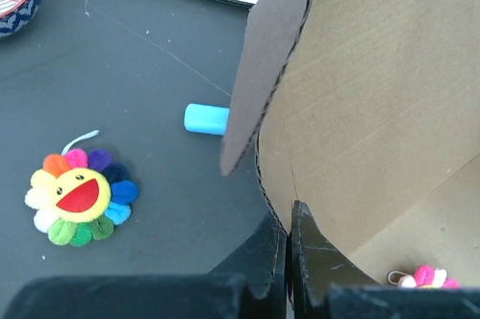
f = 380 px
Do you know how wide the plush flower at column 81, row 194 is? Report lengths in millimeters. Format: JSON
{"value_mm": 67}
